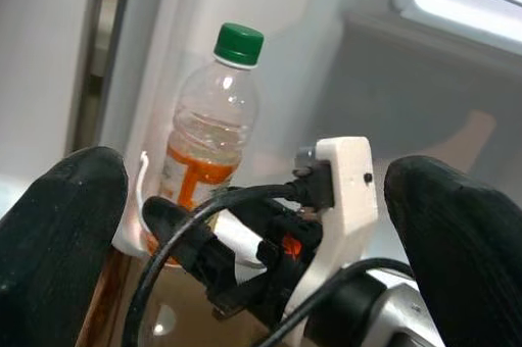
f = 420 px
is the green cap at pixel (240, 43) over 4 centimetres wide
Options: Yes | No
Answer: No
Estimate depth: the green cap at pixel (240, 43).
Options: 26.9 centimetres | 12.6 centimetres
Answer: 26.9 centimetres
